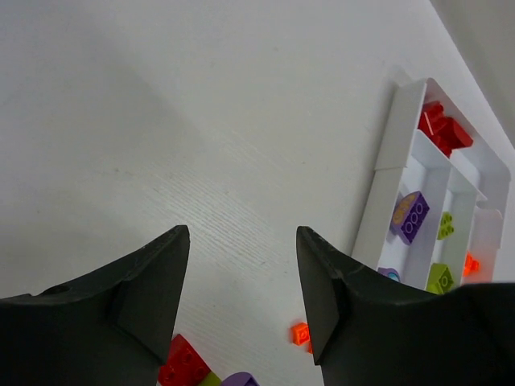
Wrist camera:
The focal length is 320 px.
Input: Pushed sideways the long way to the frame's border, which border does the purple brick at column 410, row 213 hit, right or left? Return JSON.
Output: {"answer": "left"}
Input: Splitting the photo into two halves along a vertical line through the gripper, is the purple brick at column 410, row 213 missing from the right or left part? Return JSON.
Output: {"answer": "left"}
